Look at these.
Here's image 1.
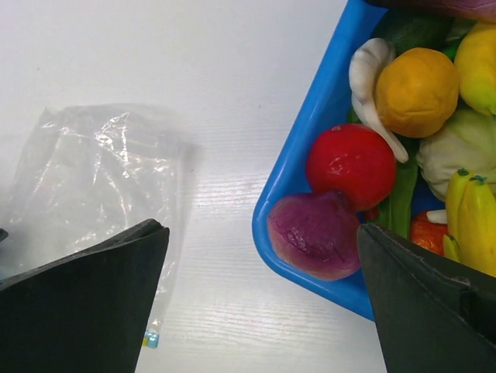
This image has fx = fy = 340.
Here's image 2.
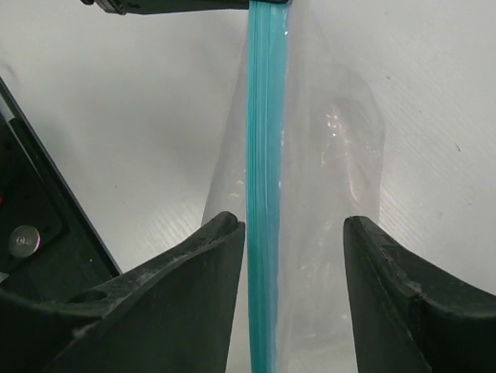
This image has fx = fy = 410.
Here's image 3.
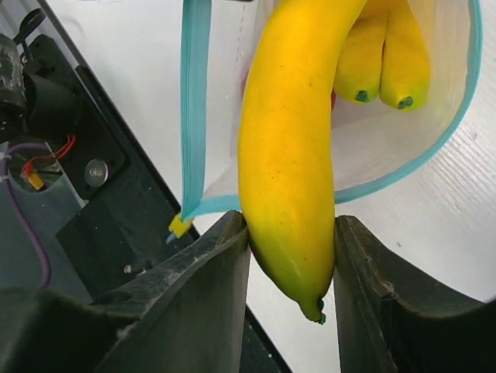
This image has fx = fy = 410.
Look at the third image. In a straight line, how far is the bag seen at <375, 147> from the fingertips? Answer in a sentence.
It's 22.4 centimeters.

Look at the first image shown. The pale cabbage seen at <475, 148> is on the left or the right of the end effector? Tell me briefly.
The pale cabbage seen at <475, 148>? right.

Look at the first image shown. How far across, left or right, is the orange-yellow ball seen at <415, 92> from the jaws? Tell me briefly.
Maybe 10.2 centimeters to the right.

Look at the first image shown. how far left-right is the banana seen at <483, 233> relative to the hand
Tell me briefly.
For the banana seen at <483, 233>: 14.1 centimeters to the right.

